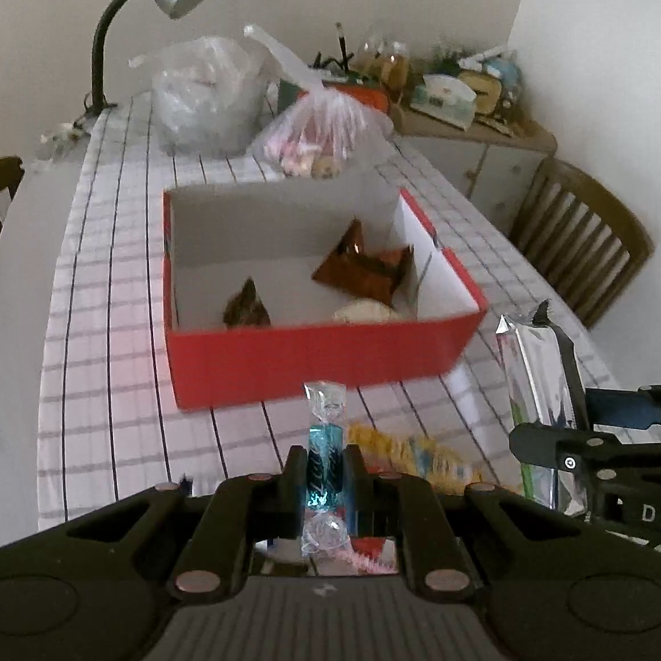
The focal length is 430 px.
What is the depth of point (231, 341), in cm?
29.8
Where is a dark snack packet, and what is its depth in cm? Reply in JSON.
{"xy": [351, 269], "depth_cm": 47.3}
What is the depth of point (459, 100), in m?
0.906
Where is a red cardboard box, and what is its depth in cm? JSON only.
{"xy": [225, 234], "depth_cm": 46.5}
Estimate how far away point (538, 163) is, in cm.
108.1
